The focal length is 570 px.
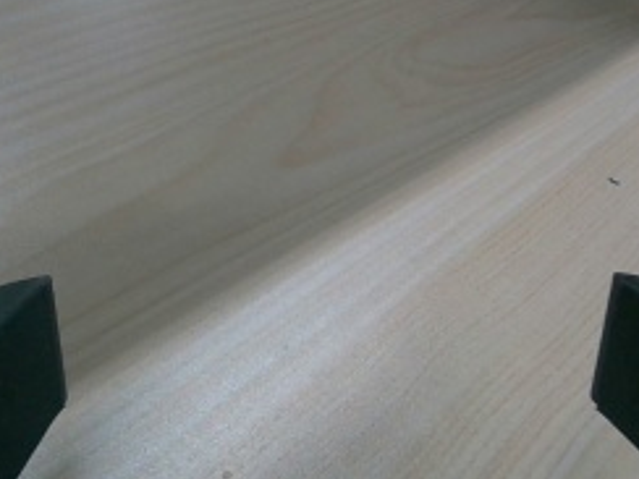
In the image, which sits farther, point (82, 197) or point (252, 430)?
point (82, 197)

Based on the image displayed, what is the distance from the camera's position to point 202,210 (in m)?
0.17

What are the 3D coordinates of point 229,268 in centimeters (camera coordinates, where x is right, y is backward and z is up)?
(-2.6, -16.3, -0.8)

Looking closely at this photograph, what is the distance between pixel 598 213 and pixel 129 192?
168mm

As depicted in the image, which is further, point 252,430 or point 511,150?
point 511,150

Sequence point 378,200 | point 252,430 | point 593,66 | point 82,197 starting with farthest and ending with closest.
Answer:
point 593,66 → point 378,200 → point 82,197 → point 252,430

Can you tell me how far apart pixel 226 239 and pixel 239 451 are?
0.210 feet

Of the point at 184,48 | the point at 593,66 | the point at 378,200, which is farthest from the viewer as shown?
the point at 593,66

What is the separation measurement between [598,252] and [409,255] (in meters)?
0.07

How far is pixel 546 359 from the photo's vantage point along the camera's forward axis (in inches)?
6.60

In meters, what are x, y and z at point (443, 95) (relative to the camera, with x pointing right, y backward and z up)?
(0.052, -0.246, 0.061)

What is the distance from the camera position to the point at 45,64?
203mm

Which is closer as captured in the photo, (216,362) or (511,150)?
(216,362)

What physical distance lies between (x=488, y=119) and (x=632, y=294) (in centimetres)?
16.3

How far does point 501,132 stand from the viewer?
0.24 metres

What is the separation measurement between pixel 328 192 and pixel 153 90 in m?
0.08

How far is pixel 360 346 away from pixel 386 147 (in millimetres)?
88

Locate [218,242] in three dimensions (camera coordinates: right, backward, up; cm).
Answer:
(-3.0, -16.8, -0.1)

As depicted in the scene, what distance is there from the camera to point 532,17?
31.5 centimetres

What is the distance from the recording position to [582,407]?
16.0 centimetres

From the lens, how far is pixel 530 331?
0.17 metres

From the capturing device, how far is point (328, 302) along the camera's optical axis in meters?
0.16

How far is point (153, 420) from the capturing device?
13.0cm
